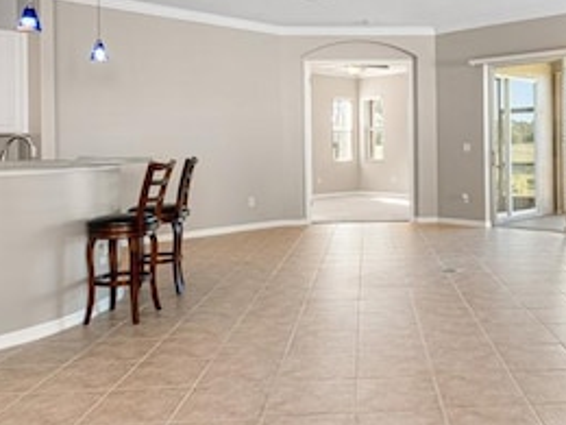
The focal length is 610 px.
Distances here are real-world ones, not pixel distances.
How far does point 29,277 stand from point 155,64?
163 inches

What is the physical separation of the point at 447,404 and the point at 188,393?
1.22 meters

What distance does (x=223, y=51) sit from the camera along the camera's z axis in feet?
26.9

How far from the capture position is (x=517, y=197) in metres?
8.35

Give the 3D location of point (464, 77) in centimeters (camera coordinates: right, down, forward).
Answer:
(257, -191, 816)

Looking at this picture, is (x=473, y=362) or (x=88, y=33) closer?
(x=473, y=362)

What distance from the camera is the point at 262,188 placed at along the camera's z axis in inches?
343

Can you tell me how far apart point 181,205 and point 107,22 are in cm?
328

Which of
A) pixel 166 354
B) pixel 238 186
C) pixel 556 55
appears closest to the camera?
pixel 166 354

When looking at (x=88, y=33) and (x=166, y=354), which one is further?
(x=88, y=33)

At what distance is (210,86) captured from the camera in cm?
811

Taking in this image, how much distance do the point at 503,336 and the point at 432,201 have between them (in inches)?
212

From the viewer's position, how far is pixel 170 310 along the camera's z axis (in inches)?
184

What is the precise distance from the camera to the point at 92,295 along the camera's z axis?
175 inches

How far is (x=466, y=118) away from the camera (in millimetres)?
8219

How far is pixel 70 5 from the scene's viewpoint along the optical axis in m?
6.89

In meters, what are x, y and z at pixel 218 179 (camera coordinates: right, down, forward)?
(-0.77, -0.46, 8.27)

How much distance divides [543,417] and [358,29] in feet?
22.5

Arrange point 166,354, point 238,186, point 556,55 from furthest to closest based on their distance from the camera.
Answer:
point 238,186 > point 556,55 > point 166,354

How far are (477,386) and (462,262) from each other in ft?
10.0

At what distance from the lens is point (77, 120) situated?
7.09 metres

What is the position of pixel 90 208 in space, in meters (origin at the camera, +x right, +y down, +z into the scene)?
(-1.24, -0.06, 4.46)

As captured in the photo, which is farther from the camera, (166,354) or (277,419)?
(166,354)
